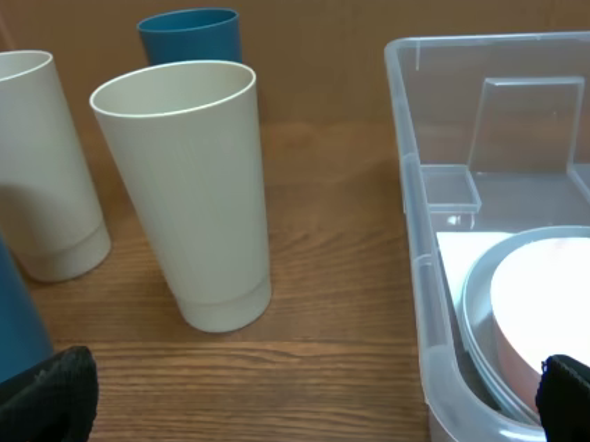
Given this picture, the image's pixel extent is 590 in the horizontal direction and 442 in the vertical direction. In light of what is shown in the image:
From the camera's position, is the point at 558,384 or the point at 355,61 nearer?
the point at 558,384

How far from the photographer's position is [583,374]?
0.262 feet

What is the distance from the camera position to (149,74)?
280 mm

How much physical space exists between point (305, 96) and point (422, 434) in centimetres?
45.0

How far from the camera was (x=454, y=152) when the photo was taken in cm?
45.3

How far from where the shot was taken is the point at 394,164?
1.608 ft

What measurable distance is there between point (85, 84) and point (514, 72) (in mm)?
528

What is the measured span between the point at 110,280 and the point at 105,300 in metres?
0.02

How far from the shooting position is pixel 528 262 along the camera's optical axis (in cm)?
29.6

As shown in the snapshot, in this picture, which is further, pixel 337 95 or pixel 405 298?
pixel 337 95

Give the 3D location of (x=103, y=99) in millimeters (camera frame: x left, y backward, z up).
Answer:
(105, -254, 67)

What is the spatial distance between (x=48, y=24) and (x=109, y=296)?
0.40 m

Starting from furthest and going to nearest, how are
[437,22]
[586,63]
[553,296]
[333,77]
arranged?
1. [333,77]
2. [437,22]
3. [586,63]
4. [553,296]

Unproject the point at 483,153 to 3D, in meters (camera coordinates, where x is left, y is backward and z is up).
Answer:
(-0.191, -0.445, 0.068)

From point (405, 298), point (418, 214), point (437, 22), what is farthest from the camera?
point (437, 22)

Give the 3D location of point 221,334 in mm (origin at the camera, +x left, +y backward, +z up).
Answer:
(50, -320, -79)

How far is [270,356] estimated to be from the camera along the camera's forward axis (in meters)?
0.30

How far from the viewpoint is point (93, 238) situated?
38.9 centimetres

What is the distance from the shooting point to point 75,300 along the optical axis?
1.197ft

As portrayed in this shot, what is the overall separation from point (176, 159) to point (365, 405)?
0.573 feet

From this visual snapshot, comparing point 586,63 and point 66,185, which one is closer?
point 66,185

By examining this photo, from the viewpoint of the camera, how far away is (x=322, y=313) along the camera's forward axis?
0.33m
